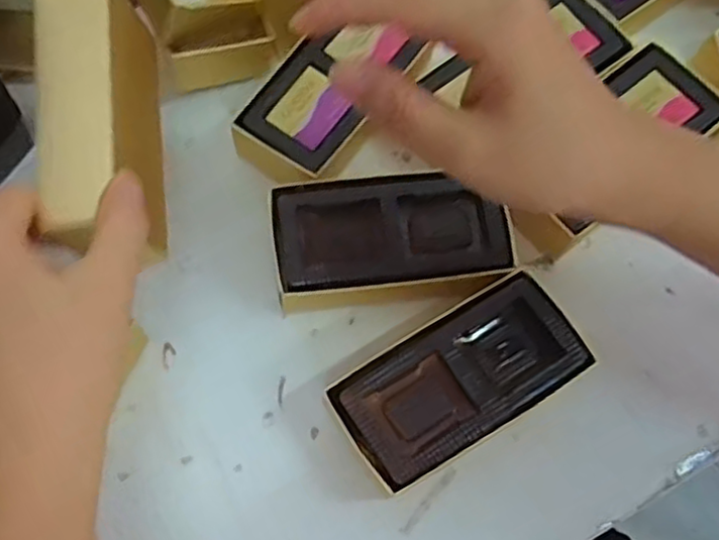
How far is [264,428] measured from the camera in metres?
0.34

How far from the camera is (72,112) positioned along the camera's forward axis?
273 mm

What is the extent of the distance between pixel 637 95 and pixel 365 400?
0.22m

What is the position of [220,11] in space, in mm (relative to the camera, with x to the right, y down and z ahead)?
(-70, -126, 354)

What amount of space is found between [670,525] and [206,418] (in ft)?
3.02

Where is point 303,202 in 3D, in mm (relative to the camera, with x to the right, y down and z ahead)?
(-29, -32, 348)

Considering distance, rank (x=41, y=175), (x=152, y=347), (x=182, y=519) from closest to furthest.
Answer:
(x=41, y=175) → (x=182, y=519) → (x=152, y=347)

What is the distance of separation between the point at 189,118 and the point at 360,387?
0.19m

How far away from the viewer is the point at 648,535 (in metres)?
1.02

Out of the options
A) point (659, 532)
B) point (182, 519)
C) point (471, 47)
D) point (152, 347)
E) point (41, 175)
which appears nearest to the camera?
point (471, 47)

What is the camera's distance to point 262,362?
0.35 meters

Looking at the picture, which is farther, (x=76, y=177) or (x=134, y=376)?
(x=134, y=376)

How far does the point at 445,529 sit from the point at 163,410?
0.15 meters

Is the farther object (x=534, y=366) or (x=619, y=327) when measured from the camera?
(x=619, y=327)

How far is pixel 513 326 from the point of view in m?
0.34

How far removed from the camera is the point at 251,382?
0.35 metres

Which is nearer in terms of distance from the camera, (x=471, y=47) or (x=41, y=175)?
(x=471, y=47)

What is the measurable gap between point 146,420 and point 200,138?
166mm

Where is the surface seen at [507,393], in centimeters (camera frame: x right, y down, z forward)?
(6.6, 5.8, 32.4)

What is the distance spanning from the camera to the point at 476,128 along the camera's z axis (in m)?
0.24

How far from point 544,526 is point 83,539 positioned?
0.22 meters

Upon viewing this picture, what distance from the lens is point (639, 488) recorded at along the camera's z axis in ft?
1.13

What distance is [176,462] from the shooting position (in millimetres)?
328
